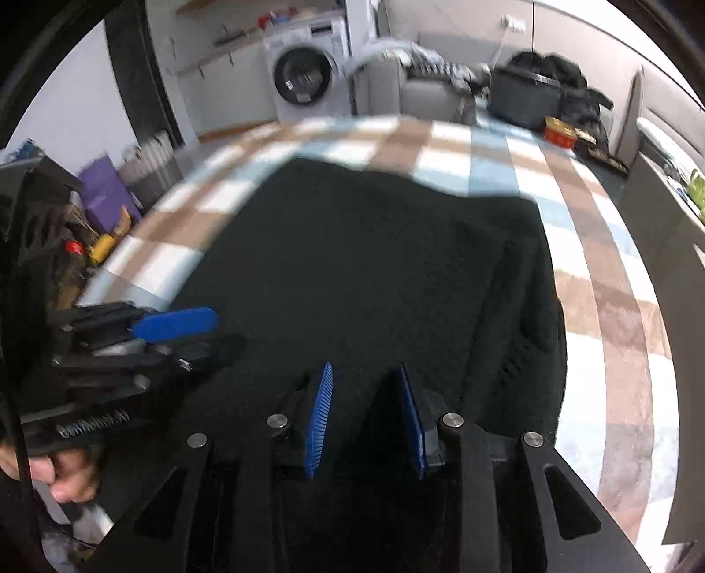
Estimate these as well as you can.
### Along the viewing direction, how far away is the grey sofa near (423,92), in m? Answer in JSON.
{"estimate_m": 1.119}

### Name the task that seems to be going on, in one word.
folding

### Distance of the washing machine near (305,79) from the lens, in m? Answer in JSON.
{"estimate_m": 1.414}

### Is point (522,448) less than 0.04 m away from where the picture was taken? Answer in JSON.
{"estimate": false}

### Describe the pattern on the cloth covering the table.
brown, blue and white checks

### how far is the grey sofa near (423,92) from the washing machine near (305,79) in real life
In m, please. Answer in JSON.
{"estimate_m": 0.938}

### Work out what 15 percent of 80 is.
15 percent of 80 is 12.

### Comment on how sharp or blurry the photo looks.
The image is rather soft and blurry, especially on the left side.

